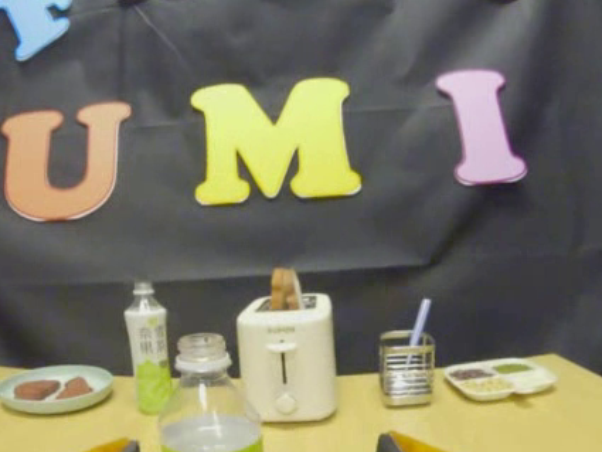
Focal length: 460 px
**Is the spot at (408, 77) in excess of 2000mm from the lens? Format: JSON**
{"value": false}

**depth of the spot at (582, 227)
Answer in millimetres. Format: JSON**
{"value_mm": 806}

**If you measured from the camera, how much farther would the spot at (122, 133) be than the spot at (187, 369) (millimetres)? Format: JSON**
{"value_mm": 640}

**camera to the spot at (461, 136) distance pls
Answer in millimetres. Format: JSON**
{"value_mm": 857}

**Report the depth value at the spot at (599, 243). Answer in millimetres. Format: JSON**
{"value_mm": 789}

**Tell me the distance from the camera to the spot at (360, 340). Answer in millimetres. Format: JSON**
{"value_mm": 826}

